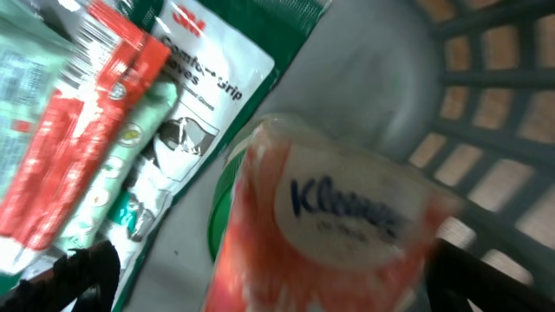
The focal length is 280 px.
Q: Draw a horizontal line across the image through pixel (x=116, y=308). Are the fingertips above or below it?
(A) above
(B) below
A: (A)
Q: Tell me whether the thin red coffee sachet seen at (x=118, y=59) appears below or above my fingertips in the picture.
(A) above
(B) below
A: (A)
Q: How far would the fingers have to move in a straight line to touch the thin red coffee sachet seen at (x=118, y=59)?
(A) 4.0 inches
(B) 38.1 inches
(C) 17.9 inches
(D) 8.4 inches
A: (A)
